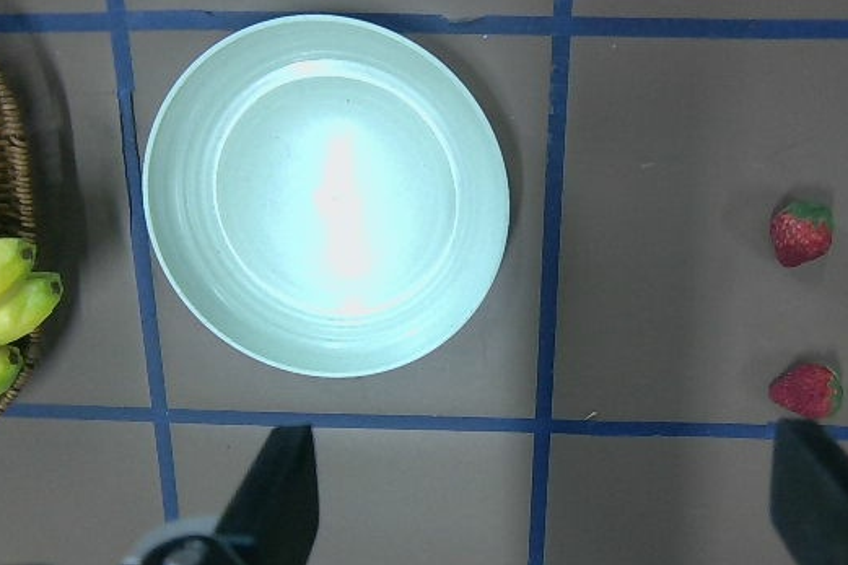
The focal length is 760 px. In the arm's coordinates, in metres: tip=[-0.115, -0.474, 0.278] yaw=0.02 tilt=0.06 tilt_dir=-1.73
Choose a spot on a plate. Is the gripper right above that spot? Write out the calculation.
Plate: at (326, 194)
Spot straight below the gripper: (524, 192)
Offset right in the image ≈ -0.111 m
Offset up in the image ≈ 0.001 m
Image right, in the arm's axes = (cos(yaw), sin(yaw)) = (cos(0.02), sin(0.02)) = (1.000, 0.020)
Image up, in the arm's axes = (-sin(yaw), cos(yaw)) = (-0.020, 1.000)
Move = offset right × image right + offset up × image up = -0.111 × (1.000, 0.020) + 0.001 × (-0.020, 1.000) = (-0.111, -0.001) m
Target = tip + move = (-0.115, -0.474) + (-0.111, -0.001) = (-0.226, -0.475) m
Distance to move = √((-0.111)² + (-0.001)²) = 0.111 m
Lined up (within 0.02 m)? 0.111 ≥ 0.02, so no
